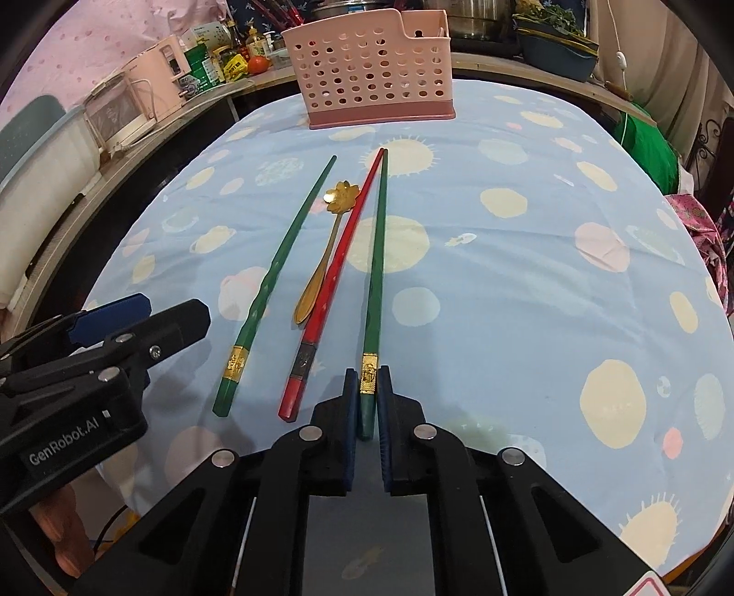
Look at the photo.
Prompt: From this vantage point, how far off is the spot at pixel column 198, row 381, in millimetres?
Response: 141 millimetres

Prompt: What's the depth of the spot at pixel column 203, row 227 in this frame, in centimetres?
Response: 22.6 centimetres

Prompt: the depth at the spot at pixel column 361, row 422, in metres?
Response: 0.114 metres

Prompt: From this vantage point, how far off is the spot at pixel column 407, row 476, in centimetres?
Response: 6.2 centimetres

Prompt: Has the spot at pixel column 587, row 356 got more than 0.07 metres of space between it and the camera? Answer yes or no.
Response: yes

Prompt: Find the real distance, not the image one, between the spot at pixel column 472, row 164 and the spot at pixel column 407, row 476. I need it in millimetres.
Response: 233 millimetres

